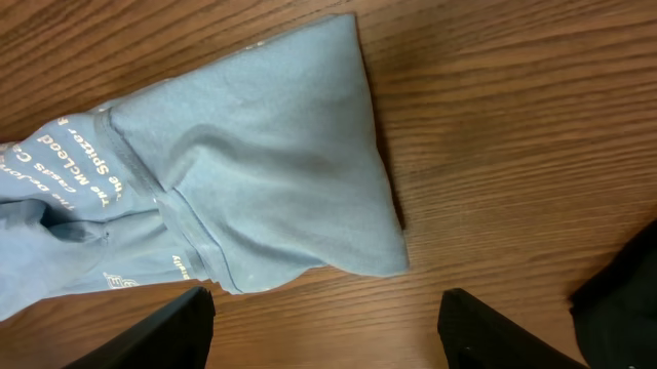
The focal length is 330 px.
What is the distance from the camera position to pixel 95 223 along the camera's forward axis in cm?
29.1

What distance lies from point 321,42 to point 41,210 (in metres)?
0.276

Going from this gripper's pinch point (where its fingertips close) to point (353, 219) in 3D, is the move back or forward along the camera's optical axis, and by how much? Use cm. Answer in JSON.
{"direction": "forward", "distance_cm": 15.3}

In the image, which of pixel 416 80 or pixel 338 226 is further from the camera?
pixel 338 226

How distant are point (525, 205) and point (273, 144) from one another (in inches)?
7.40

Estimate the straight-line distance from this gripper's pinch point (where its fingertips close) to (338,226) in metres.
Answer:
0.156

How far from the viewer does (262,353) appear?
1.190ft

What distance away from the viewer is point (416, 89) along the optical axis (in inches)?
8.47

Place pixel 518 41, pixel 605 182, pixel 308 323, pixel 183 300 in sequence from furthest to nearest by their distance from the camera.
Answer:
pixel 308 323
pixel 605 182
pixel 518 41
pixel 183 300

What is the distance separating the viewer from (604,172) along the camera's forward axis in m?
0.224

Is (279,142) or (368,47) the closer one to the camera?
(368,47)

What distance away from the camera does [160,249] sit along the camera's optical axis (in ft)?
0.946

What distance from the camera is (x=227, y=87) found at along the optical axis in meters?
0.221

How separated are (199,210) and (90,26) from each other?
146 millimetres

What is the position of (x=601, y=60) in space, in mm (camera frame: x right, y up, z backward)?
(162, 72, -194)

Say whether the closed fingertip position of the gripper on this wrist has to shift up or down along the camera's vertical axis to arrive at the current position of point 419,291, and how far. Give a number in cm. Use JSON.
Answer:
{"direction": "down", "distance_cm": 6.1}

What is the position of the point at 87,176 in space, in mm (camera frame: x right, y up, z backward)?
(-190, 5, -264)

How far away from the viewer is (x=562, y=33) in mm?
190

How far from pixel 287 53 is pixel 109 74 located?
0.441 ft

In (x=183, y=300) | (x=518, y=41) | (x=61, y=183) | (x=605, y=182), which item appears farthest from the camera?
(x=61, y=183)

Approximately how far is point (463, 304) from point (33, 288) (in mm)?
436

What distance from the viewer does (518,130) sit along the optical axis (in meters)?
0.218

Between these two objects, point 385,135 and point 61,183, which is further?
point 61,183

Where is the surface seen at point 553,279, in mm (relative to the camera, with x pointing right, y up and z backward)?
(186, -78, -269)

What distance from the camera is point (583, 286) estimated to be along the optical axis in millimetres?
268

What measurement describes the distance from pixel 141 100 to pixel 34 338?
15.20 inches

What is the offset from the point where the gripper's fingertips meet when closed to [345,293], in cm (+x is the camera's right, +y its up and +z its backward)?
(1.9, -6.7, -21.1)
